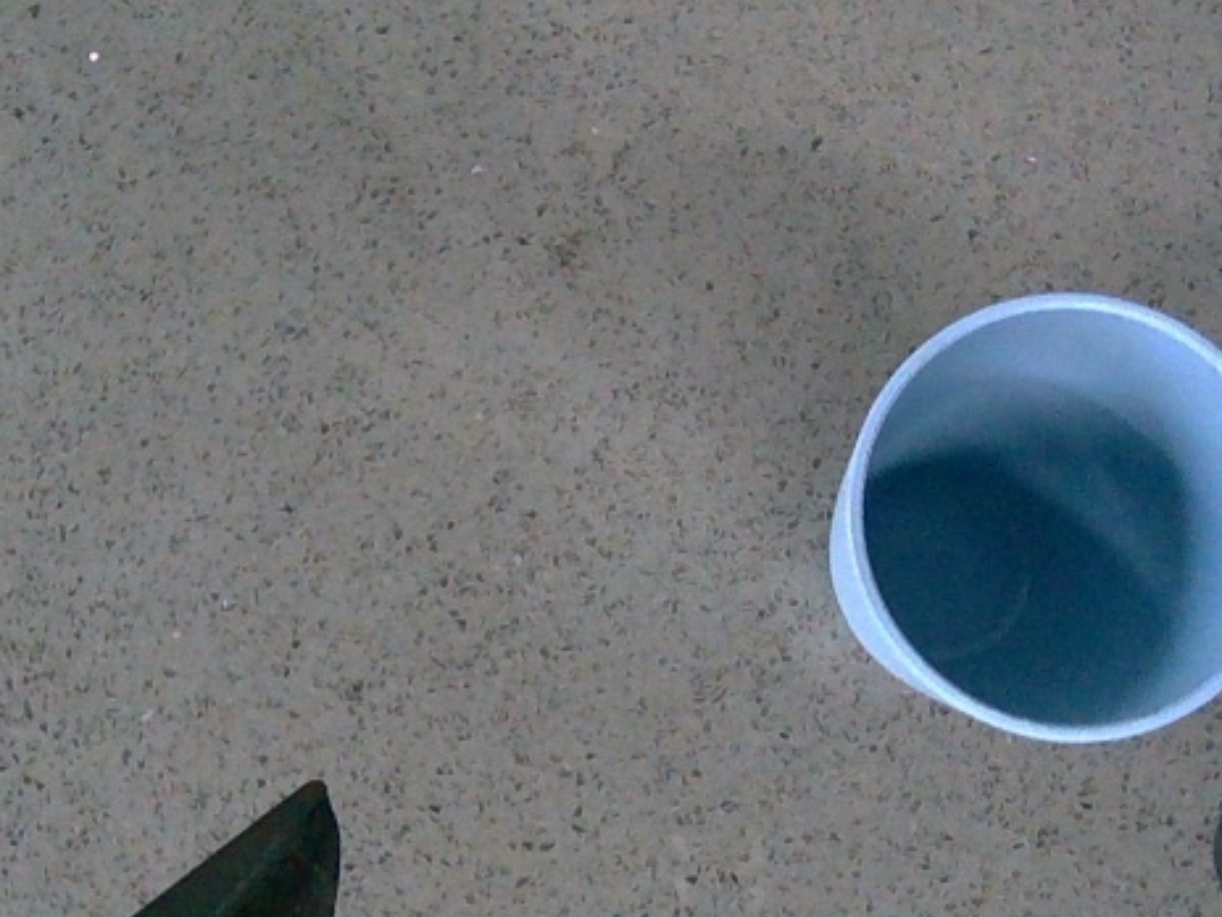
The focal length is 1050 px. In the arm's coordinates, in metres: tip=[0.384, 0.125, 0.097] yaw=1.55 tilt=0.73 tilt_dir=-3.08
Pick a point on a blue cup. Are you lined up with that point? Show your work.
Blue cup: at (1070, 509)
Spot straight below the gripper: (734, 815)
Gap right in the picture ≈ 0.082 m
Gap up in the picture ≈ 0.076 m
Picture right, in the arm's axes = (cos(yaw), sin(yaw)) = (cos(1.55), sin(1.55)) = (0.021, 1.000)
Picture up, in the arm's axes = (-sin(yaw), cos(yaw)) = (-1.000, 0.021)
Move = gap right × picture right + gap up × picture up = 0.082 × (0.021, 1.000) + 0.076 × (-1.000, 0.021) = (-0.074, 0.084) m
New position = tip + move = (0.384, 0.125) + (-0.074, 0.084) = (0.310, 0.209) m
Length of the move = √((-0.074)² + 0.084²) = 0.112 m
Lined up (within 0.02 m)? 0.112 ≥ 0.02, so no
